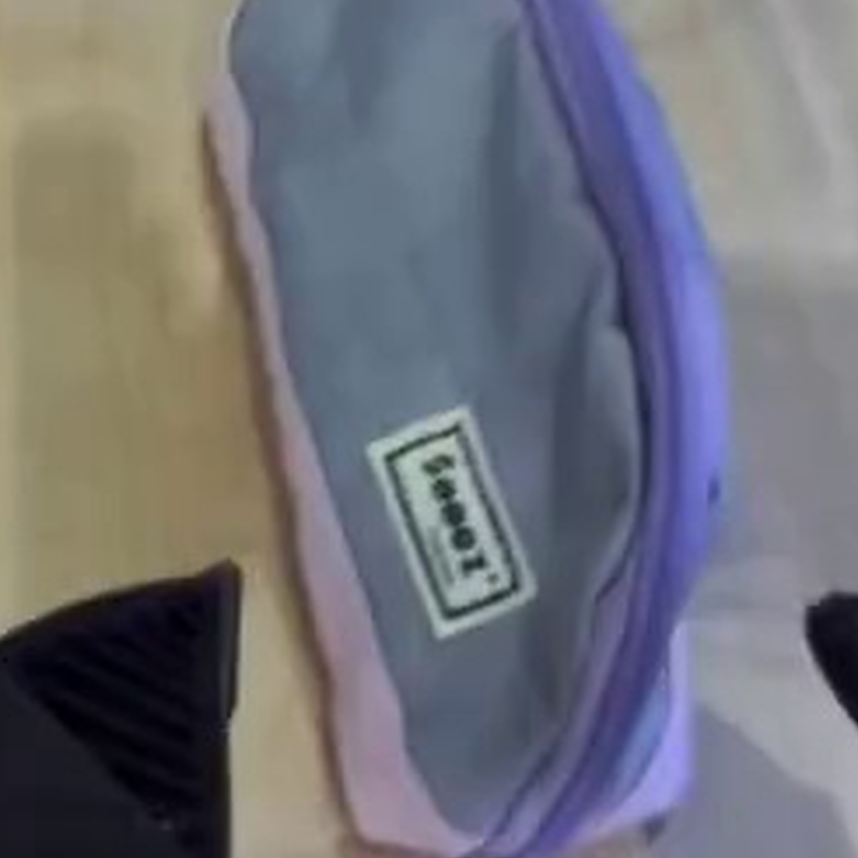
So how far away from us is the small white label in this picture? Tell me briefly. Roughly 8.9 inches.
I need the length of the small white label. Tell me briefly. It's 1.5 inches long.
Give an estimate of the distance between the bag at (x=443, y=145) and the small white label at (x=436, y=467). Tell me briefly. The distance is about 2.3 inches.
